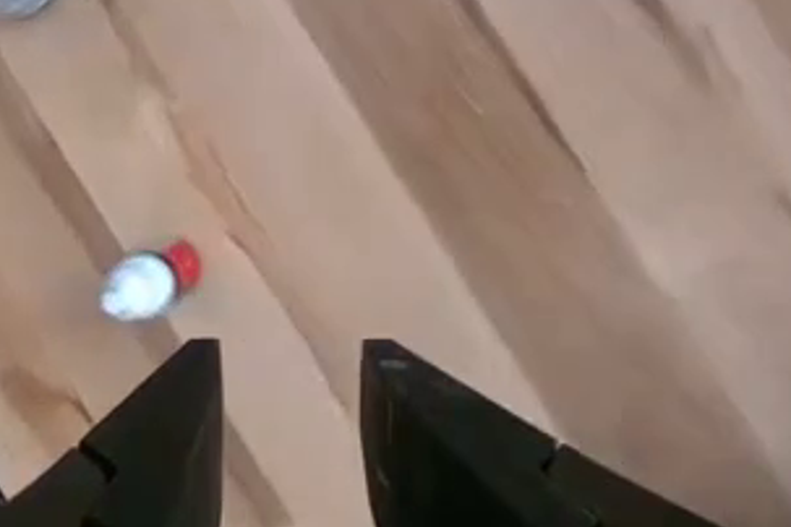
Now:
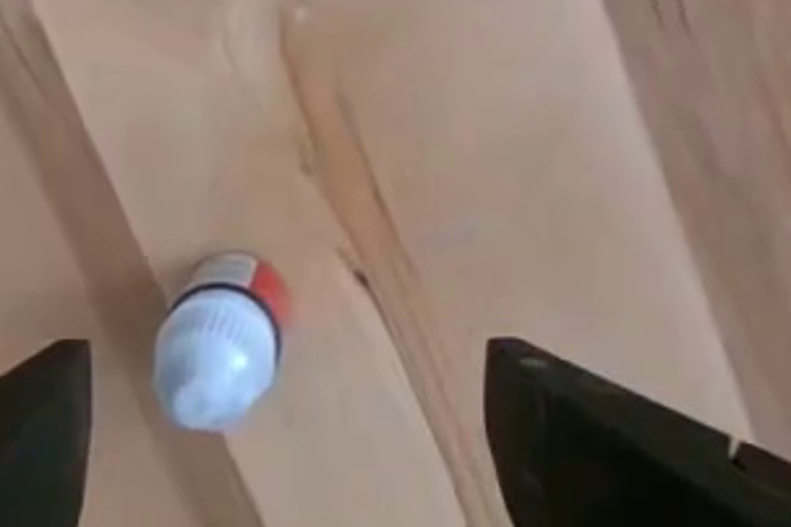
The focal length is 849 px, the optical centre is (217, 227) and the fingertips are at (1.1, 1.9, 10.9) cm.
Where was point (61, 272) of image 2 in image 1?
[82, 263]
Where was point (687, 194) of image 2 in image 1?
[404, 170]
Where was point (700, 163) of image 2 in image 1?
[407, 148]
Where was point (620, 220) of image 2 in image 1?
[371, 189]
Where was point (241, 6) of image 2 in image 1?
[147, 107]
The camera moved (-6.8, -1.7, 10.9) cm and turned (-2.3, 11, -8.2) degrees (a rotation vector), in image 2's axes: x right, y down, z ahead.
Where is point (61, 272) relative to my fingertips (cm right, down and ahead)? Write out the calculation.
Match in image 1: (82, 263)
Lens distortion: small
With the camera's turn undone = (82, 263) rotated by (2.3, -11, 8.2) degrees = (-93, 197)
Shift in x = -93 − 61 = -154 px
Pixels from centre = -93 − 217 = -310 px
Depth = (focal length × move right − pixels from centre × move ahead) / shift = (849 × (-6.8) − (-310) × 10.9) / (-154) = (-5773.2 − (-3379)) / (-154) = -2394.2 / (-154) = 15.5 cm
Right of the camera = (x − centre x) × depth / focal length = (61 − 217) × 15.5 / 849 = -2.8 cm
Down from the camera = (y − centre y) × depth / focal length = (272 − 227) × 15.5 / 849 = 0.8 cm
Offset = (right, down, depth) − fingertips = (-2.8, 0.8, 15.5) − (1.1, 1.9, 10.9) = (-3.9, -1.1, 4.6) cm
Between the fingers? no
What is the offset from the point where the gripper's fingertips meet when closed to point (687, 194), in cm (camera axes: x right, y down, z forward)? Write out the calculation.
Match in image 1: (404, 170)
Lens distortion: small
With the camera's turn undone = (404, 170) rotated by (2.3, -11, 8.2) degrees = (247, 153)
Shift in x = 247 − 687 = -440 px
Pixels from centre = 247 − 217 = 30 px
Depth = (focal length × move right − pixels from centre × move ahead) / shift = (849 × (-6.8) − 30 × 10.9) / (-440) = (-5773.2 − 327) / (-440) = -6100.2 / (-440) = 13.9 cm
Right of the camera = (x − centre x) × depth / focal length = (687 − 217) × 13.9 / 849 = 7.7 cm
Down from the camera = (y − centre y) × depth / focal length = (194 − 227) × 13.9 / 849 = -0.5 cm
Offset = (right, down, depth) − fingertips = (7.7, -0.5, 13.9) − (1.1, 1.9, 10.9) = (6.6, -2.4, 3.0) cm
Between the fingers? no
